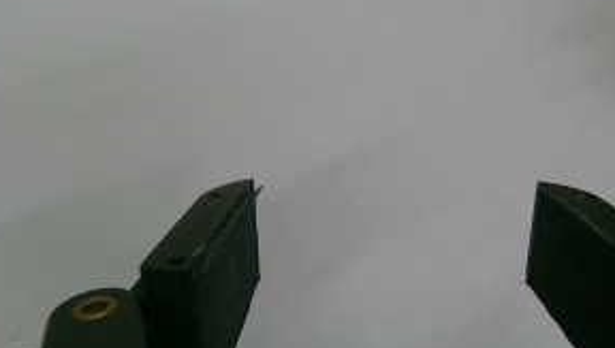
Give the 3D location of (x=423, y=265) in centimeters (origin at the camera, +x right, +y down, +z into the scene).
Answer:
(4.3, 3.4, 16.7)

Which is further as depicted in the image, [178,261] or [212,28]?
[212,28]

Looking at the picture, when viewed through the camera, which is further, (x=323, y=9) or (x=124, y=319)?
(x=323, y=9)

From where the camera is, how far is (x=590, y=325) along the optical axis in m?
0.076

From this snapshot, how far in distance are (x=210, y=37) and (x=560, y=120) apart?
16.7cm

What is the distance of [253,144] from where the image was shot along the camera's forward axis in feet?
0.567

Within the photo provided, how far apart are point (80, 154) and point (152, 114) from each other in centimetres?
2.7

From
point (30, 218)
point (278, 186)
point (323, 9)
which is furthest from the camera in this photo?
point (323, 9)

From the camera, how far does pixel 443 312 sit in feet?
0.526

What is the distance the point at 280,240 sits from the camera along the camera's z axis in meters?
0.159

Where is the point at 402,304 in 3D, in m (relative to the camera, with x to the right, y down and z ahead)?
(0.033, 0.046, 0.158)

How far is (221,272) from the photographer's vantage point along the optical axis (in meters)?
0.079

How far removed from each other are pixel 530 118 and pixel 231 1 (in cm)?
14.6

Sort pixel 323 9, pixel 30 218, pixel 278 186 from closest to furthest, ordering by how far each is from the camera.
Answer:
pixel 30 218, pixel 278 186, pixel 323 9

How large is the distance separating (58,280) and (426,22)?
18.6 centimetres

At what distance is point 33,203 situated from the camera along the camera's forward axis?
0.482ft

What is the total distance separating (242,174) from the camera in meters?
0.166

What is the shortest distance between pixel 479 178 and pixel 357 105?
0.196 feet

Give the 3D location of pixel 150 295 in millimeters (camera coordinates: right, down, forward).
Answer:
(-23, 18, 71)

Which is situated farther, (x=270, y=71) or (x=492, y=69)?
(x=492, y=69)

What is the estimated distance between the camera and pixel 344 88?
0.194 meters

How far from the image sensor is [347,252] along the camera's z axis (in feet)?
0.533

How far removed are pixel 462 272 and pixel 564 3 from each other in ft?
0.620
